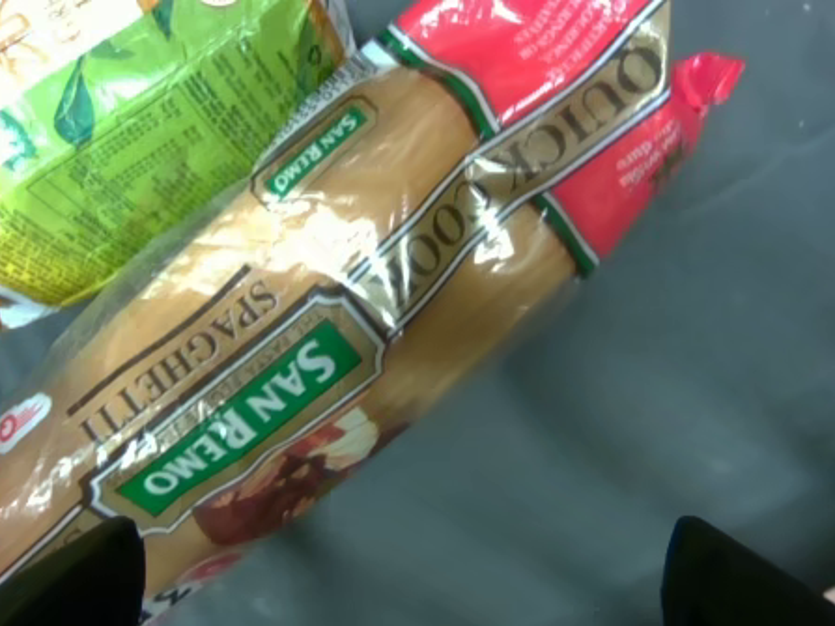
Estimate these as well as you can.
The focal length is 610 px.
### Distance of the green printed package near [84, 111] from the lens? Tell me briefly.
0.139 metres from the camera.

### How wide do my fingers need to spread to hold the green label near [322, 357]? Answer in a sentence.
My estimate is 0.012 metres.

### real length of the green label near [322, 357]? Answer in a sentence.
My estimate is 0.064 metres.

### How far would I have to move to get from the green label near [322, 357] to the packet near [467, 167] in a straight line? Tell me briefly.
Roughly 0.054 metres in a straight line.

